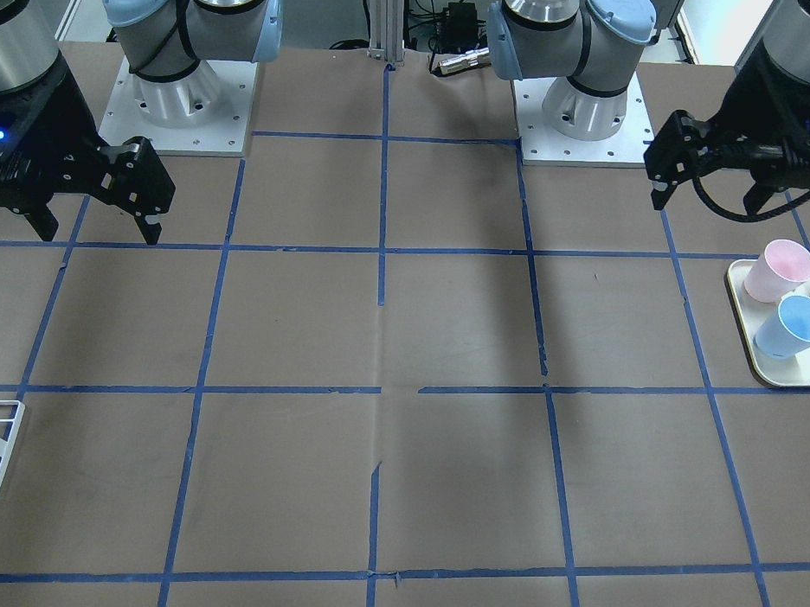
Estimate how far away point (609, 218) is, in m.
1.030
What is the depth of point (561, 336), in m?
0.907
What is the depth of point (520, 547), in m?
0.758
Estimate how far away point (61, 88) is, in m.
0.405
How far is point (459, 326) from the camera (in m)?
0.908
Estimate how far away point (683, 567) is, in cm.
75.3
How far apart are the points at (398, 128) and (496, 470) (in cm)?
63.8
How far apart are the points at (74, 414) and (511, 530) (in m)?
0.604
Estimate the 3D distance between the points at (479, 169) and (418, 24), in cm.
147.9
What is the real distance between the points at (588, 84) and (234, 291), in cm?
67.1
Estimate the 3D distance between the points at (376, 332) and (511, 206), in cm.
33.1
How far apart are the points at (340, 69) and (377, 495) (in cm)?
81.1
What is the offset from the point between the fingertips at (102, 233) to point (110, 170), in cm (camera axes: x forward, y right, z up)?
-7.6, 4.7, 3.9
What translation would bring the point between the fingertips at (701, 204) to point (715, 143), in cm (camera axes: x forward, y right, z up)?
-8.6, -2.8, 3.6
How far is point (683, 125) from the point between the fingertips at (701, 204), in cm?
12.0
